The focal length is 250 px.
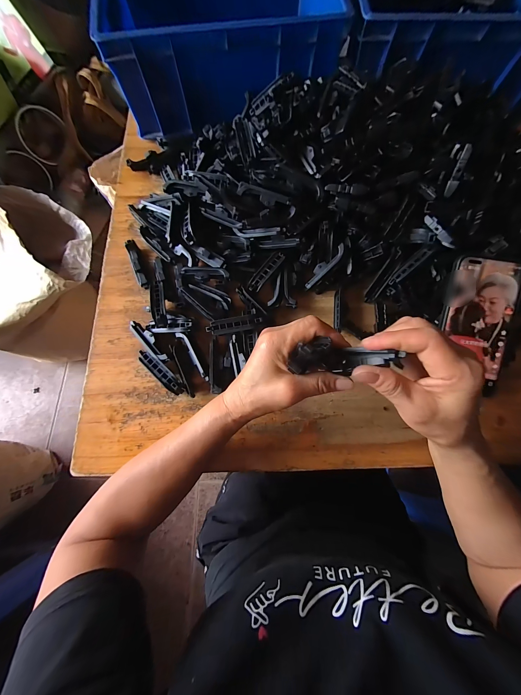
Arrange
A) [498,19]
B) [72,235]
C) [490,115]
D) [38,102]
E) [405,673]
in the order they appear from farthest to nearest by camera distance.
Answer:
[38,102], [72,235], [498,19], [490,115], [405,673]

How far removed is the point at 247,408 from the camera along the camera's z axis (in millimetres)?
223

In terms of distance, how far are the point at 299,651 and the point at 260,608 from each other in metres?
0.036

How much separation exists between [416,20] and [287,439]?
0.566 m

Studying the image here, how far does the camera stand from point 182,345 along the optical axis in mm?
327

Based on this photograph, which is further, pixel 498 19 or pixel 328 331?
pixel 498 19

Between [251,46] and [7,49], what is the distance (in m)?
1.149

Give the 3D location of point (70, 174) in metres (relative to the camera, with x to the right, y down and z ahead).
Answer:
(-0.764, -0.697, 1.019)

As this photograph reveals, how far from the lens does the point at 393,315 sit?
0.344 meters

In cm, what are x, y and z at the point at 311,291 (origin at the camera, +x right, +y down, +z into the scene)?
(7.2, -7.9, 35.6)

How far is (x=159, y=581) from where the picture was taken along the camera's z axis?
2.863 ft

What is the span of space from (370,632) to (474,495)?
0.489 feet

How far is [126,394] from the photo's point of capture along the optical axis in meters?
0.320

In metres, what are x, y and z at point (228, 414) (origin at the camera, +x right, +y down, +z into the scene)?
(-0.029, 0.062, 0.231)

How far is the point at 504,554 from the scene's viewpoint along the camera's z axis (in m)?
0.240

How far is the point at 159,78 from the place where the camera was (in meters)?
0.361

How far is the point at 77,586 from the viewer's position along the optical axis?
0.194 meters

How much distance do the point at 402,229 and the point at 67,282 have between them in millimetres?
817

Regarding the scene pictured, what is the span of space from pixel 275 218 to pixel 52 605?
0.421 m

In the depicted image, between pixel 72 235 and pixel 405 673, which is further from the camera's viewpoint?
pixel 72 235

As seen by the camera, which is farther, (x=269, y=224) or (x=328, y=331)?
(x=269, y=224)

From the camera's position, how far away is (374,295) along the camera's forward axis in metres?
0.348

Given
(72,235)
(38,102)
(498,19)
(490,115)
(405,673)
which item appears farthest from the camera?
(38,102)
